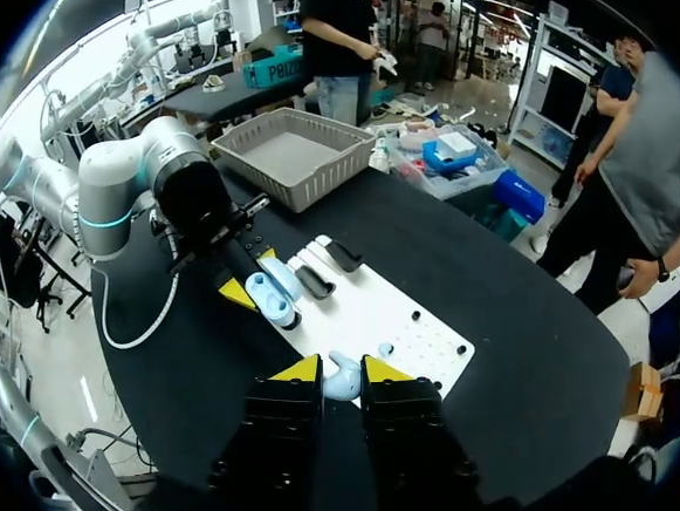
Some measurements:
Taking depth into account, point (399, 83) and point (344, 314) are 3752 mm apart.
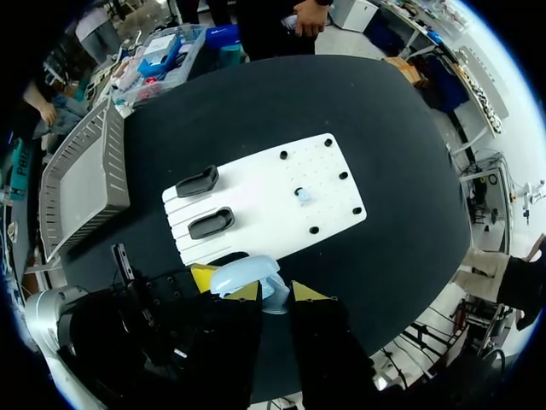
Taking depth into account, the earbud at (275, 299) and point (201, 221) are 160 mm apart.
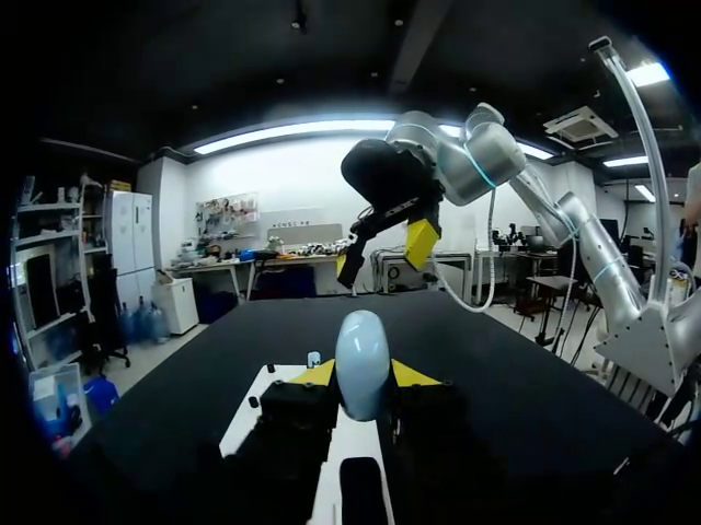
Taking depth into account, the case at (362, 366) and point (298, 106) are 3277 mm apart.
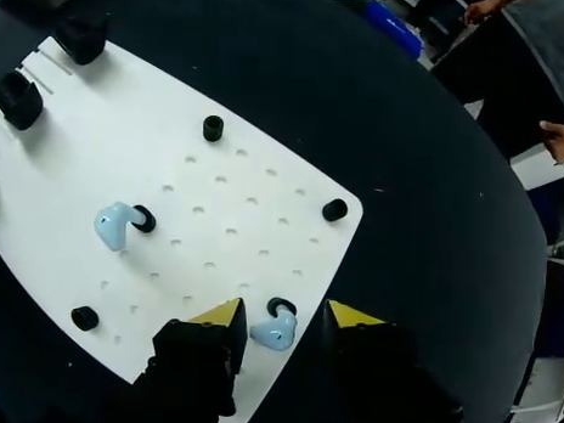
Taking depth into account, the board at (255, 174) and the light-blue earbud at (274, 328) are 81 mm apart.
